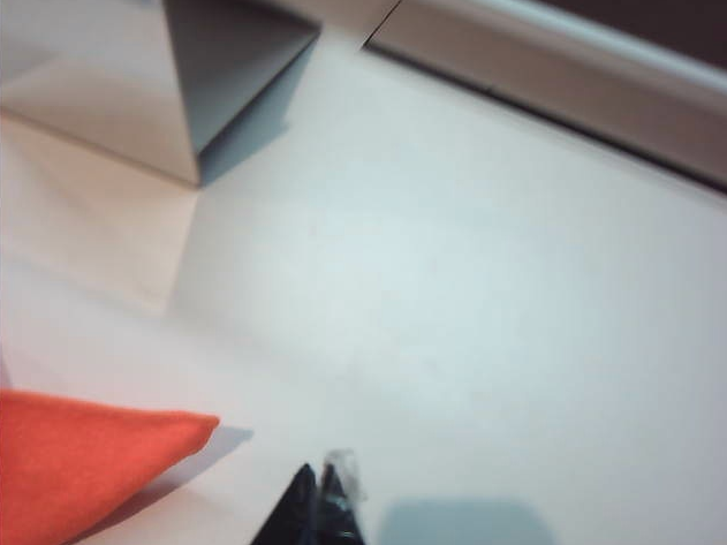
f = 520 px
**Question:** what is distance of point (68, 349) to the camera
**Answer:** About 30.9cm

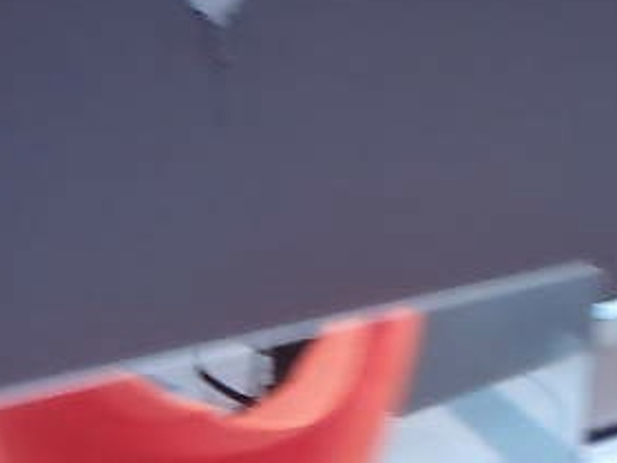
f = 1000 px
**Question:** what is distance of point (560, 125) to the camera
**Answer:** About 70.9cm

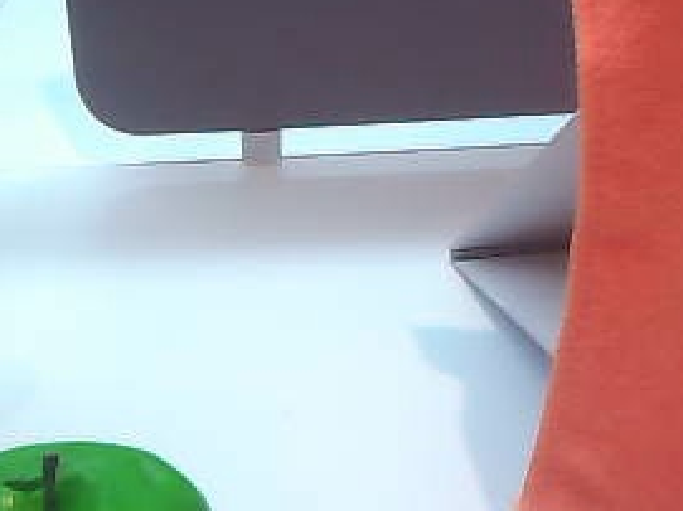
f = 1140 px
**Question:** what is distance of point (18, 154) to the camera
**Answer:** About 66.9cm

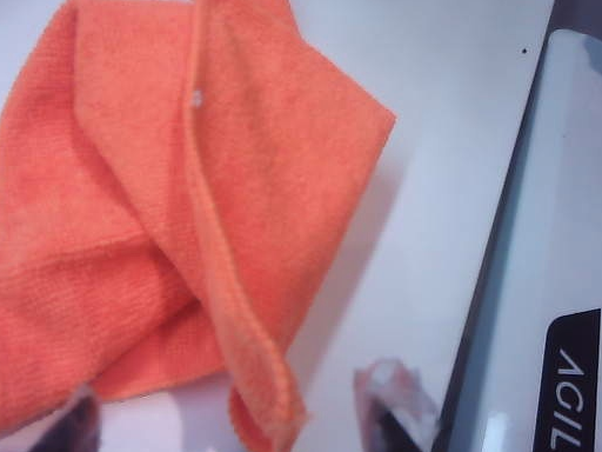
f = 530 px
**Question:** what is distance of point (226, 174) to the camera
**Answer:** About 16.5cm

